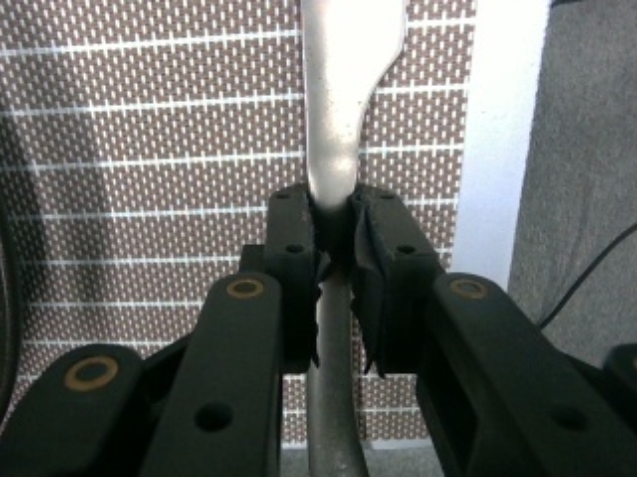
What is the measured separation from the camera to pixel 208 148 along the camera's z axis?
0.101 meters

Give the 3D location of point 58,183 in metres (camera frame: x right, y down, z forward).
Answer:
(-0.064, -0.013, 0.103)

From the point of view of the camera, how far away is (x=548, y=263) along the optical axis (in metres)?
0.789

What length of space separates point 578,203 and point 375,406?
2.534 ft

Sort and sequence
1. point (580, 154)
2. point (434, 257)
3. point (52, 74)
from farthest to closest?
1. point (580, 154)
2. point (52, 74)
3. point (434, 257)

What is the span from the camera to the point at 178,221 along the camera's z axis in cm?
10.5

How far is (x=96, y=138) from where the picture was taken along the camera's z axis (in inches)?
3.90

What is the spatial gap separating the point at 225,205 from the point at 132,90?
34 mm

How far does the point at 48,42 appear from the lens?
0.300ft

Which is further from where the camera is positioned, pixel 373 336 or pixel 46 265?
pixel 46 265

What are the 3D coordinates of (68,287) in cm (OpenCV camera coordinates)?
(-6.8, 1.3, 11.3)

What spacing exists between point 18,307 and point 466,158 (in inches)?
4.38

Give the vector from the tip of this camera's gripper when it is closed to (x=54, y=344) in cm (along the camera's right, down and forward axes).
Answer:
(-8.3, 2.5, 0.9)

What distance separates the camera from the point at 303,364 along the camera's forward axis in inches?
3.23

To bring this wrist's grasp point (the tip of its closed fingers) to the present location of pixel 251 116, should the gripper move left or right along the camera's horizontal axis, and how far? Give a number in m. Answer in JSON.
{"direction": "left", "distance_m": 0.021}

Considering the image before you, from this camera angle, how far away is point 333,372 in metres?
0.104

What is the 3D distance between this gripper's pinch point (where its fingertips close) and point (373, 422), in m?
0.055

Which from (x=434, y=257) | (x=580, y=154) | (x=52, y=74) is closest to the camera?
(x=434, y=257)

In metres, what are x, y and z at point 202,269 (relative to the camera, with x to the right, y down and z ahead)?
(-0.031, 0.008, 0.112)

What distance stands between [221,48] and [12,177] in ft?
0.202

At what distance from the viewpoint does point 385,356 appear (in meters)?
0.079

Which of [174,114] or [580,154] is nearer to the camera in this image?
[174,114]

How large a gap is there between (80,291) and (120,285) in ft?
0.040

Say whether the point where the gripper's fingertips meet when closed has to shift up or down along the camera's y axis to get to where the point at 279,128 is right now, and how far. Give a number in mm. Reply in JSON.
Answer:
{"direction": "up", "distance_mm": 32}

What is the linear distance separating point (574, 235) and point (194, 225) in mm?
824

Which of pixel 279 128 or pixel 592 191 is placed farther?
pixel 592 191

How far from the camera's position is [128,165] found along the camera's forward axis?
10.0 cm
